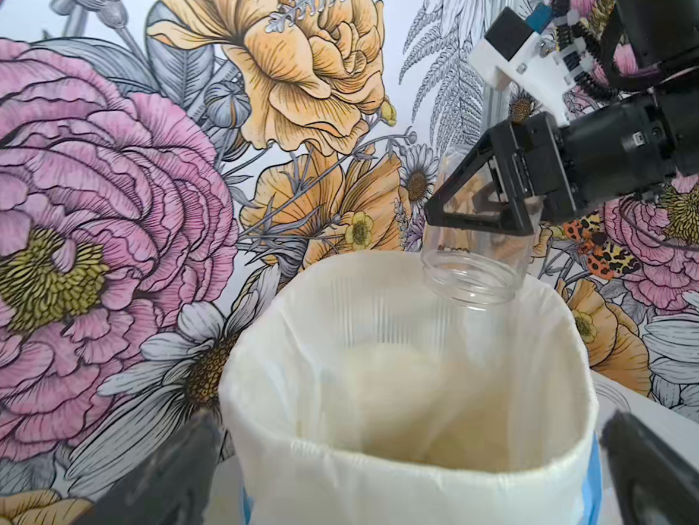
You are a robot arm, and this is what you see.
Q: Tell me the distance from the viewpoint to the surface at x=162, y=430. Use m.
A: about 0.548 metres
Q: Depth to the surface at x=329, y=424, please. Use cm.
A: about 41.5 centimetres
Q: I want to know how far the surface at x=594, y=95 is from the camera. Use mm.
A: about 255 millimetres
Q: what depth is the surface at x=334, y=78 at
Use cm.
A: about 54.1 centimetres
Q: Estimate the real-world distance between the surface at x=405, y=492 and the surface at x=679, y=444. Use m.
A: about 0.600 metres
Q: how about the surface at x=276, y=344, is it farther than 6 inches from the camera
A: yes
